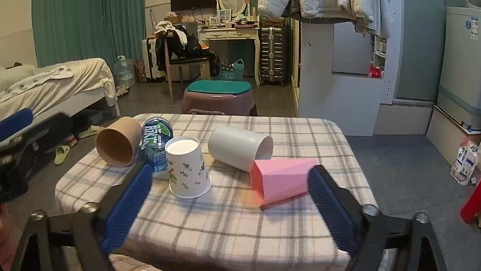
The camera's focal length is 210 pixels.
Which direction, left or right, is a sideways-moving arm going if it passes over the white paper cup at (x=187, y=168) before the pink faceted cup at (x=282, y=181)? right
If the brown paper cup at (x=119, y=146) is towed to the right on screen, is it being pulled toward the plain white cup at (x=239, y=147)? yes
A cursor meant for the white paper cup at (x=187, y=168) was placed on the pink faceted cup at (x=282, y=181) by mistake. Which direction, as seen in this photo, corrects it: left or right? left
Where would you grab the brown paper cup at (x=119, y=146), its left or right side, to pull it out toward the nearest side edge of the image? left
